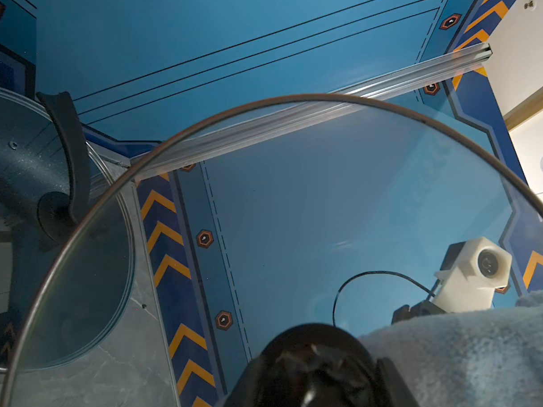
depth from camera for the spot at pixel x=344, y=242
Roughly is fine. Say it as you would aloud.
seven hundred thirty-seven millimetres
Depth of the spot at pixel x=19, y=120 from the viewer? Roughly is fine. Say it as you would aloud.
four hundred forty-five millimetres
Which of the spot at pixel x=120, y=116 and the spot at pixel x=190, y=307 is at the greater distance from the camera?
the spot at pixel x=190, y=307
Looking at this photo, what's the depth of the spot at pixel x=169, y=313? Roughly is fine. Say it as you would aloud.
eight hundred three millimetres
